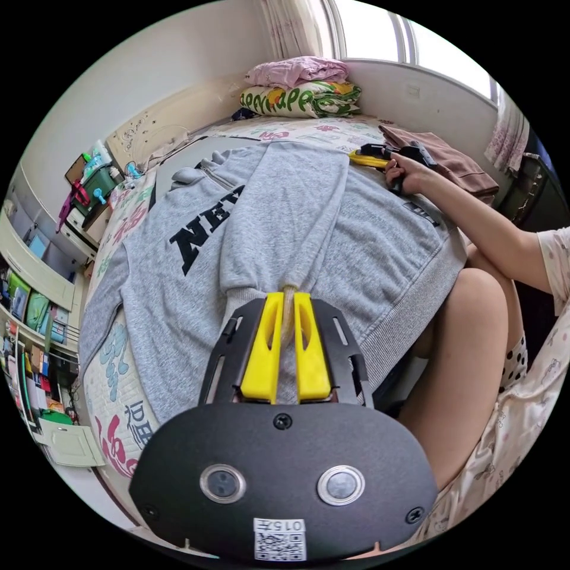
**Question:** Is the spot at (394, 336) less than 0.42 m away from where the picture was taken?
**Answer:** Yes

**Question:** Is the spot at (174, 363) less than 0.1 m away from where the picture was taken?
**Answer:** No

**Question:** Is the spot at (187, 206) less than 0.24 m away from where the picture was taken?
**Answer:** No

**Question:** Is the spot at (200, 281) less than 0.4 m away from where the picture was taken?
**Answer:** Yes

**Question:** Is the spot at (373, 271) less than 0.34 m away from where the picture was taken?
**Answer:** Yes

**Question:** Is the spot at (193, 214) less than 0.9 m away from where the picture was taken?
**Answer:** Yes

